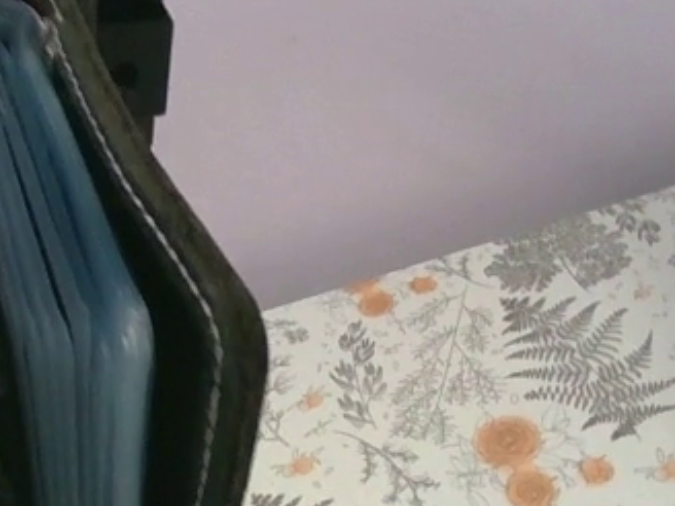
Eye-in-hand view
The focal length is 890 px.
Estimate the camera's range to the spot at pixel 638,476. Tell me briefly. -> About 49.9 centimetres from the camera.
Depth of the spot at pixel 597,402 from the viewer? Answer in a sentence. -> It's about 55.1 centimetres away.
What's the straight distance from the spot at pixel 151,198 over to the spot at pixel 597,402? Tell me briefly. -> Straight line: 51.0 centimetres.
